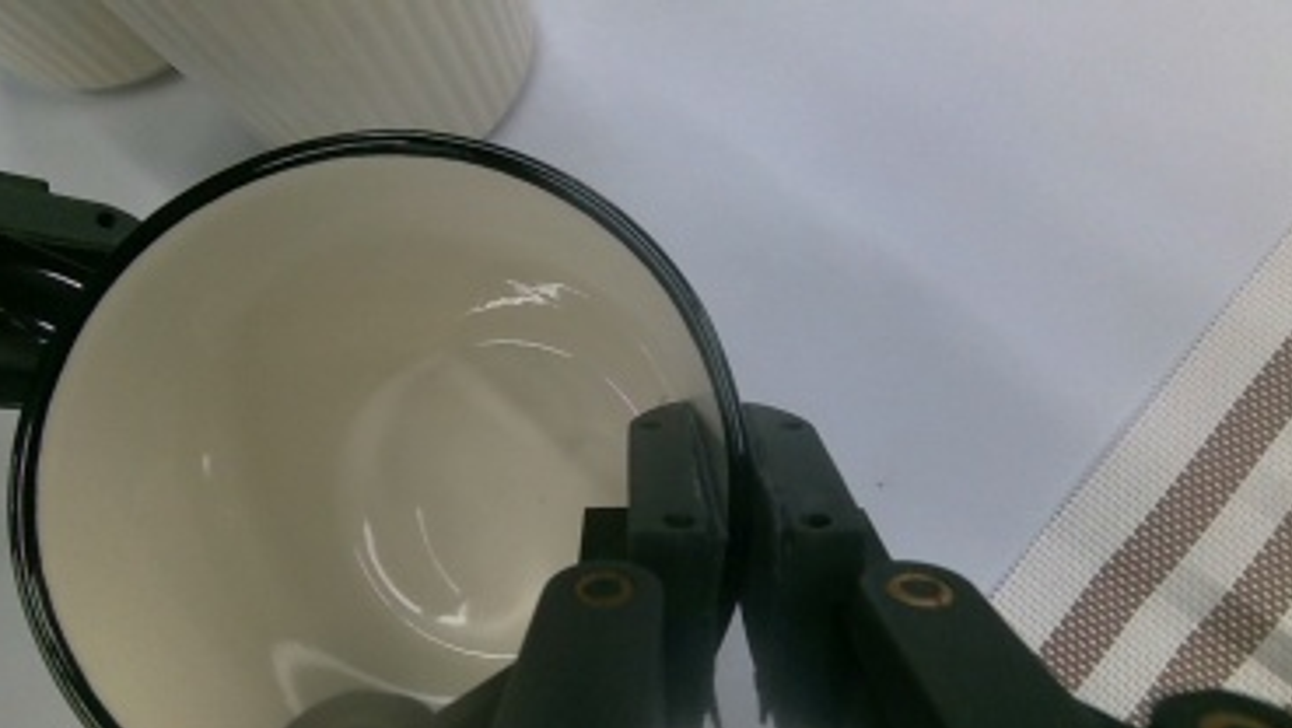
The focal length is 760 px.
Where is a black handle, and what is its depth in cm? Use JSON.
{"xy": [12, 243], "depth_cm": 10.1}
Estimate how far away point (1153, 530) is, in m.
0.17
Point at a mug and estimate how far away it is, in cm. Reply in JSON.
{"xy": [355, 355], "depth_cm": 12.4}
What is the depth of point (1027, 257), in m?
0.19
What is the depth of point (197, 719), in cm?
8.2
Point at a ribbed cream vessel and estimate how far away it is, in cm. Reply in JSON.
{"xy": [320, 64], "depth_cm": 15.6}
